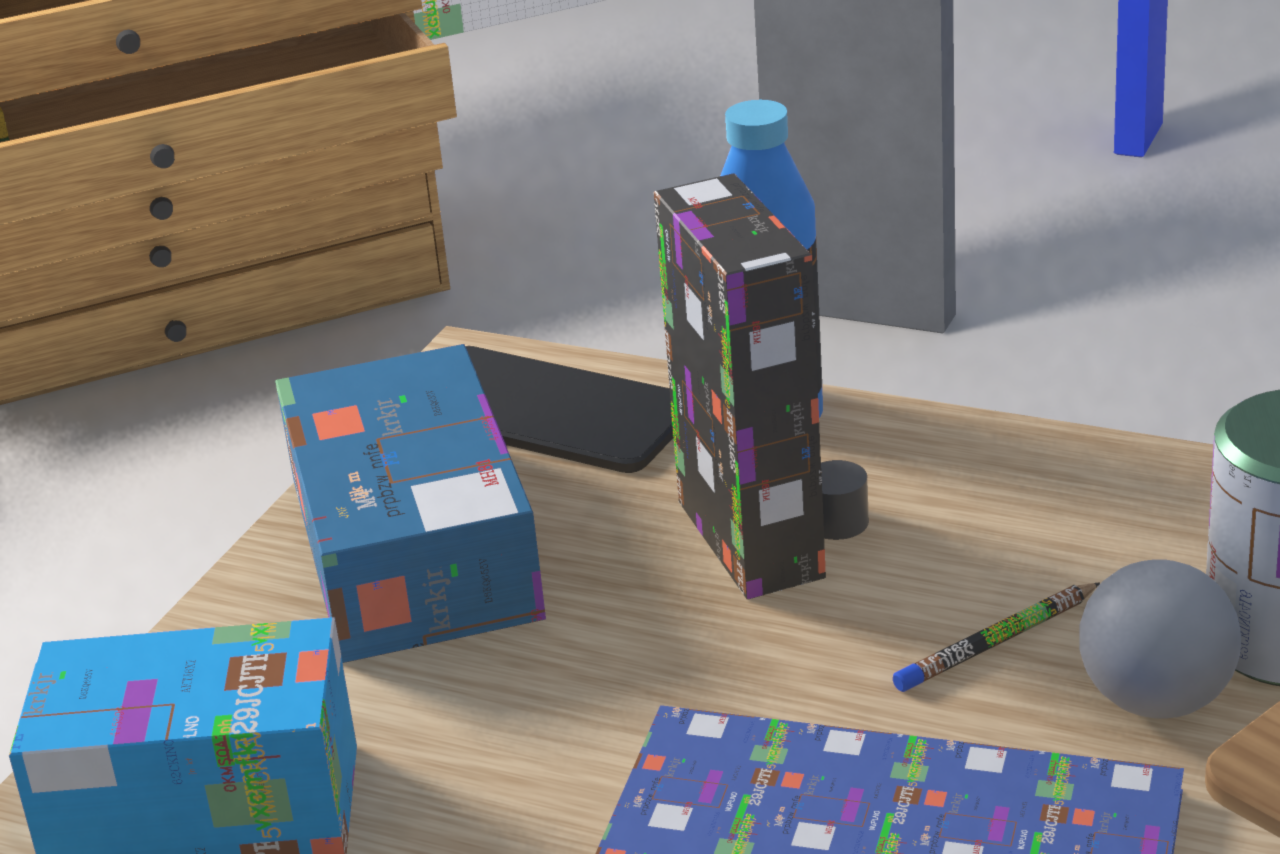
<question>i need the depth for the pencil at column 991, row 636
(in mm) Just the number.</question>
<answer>1064</answer>
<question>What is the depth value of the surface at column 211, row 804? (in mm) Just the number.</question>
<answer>962</answer>
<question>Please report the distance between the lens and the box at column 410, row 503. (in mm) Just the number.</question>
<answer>1094</answer>
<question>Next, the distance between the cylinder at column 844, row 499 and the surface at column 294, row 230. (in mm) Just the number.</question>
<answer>1978</answer>
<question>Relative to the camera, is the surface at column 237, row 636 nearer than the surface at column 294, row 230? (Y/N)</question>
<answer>Y.</answer>
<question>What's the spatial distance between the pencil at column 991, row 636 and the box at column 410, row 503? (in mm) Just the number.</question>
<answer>268</answer>
